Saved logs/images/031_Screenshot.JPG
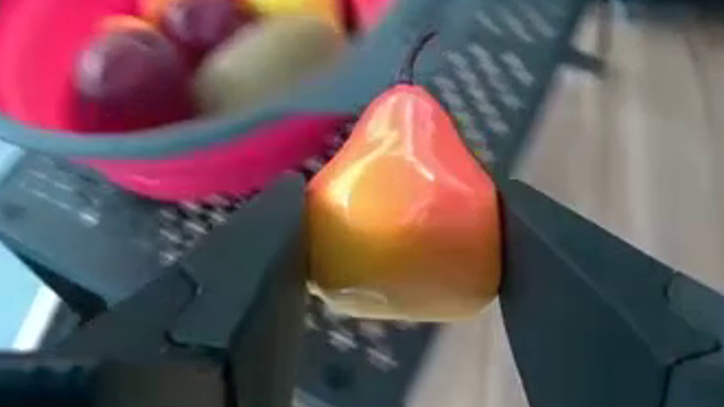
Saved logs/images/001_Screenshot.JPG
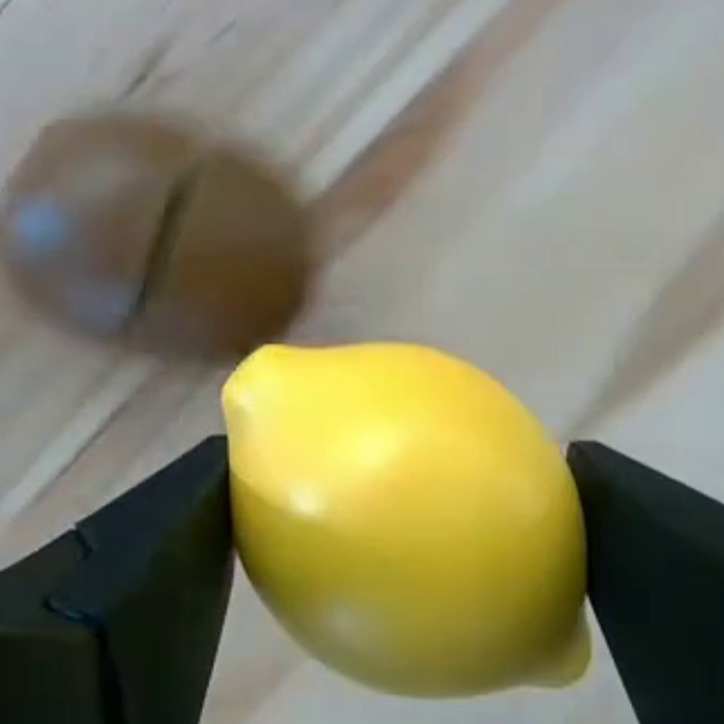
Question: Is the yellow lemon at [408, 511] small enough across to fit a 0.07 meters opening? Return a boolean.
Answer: True

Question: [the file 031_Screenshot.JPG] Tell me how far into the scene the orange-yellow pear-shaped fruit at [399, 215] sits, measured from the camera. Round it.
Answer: Somewhere near 0.09 meters.

